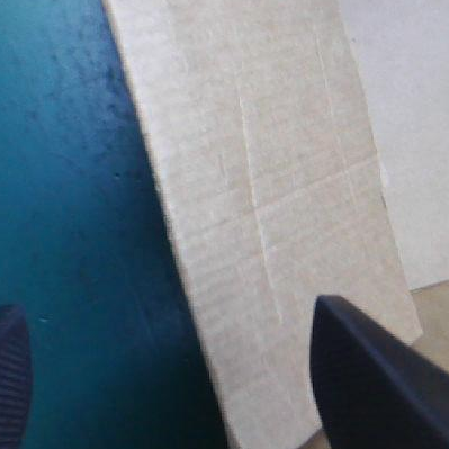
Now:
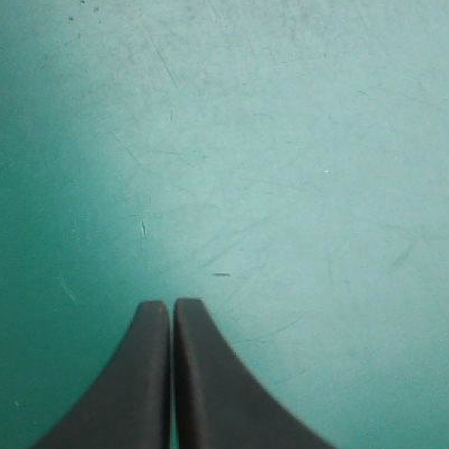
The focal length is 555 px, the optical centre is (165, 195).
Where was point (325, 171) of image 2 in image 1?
out of view
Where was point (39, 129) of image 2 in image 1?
out of view
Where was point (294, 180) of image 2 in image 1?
out of view
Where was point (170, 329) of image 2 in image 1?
on the gripper
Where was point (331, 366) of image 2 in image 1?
out of view
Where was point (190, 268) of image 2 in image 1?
out of view
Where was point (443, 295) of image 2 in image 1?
out of view
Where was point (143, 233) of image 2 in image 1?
out of view
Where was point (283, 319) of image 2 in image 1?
out of view
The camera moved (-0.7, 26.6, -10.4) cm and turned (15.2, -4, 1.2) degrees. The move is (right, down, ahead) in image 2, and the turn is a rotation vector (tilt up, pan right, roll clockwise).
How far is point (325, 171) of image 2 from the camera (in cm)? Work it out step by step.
In image 1: out of view, so can't triangulate
Depth ≈ 31.7 cm
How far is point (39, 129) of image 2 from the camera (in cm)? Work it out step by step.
In image 1: out of view, so can't triangulate
Depth ≈ 32.9 cm
